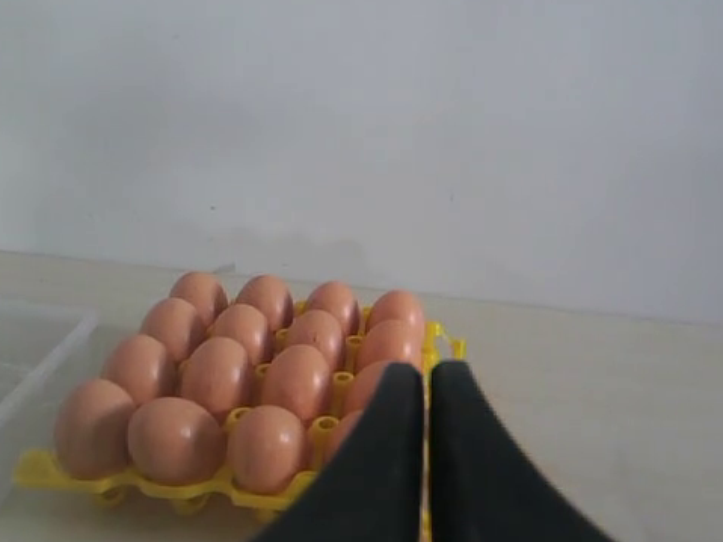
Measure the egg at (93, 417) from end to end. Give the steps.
Physical size ≈ 5.1 cm
Edge pixels: (87, 478), (98, 379)
Apparent size = √((98 - 87)² + (478 - 379)²) = 100 px
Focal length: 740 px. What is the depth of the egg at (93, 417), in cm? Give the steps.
Depth = focal length · physical size / apparent size = 740 · 5.1 / 100 = 37.7 cm
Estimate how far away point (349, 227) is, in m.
0.702
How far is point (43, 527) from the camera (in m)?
0.386
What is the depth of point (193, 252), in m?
0.719
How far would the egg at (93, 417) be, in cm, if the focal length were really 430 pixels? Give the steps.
Depth = focal length · physical size / apparent size = 430 · 5.1 / 100 = 21.9 cm
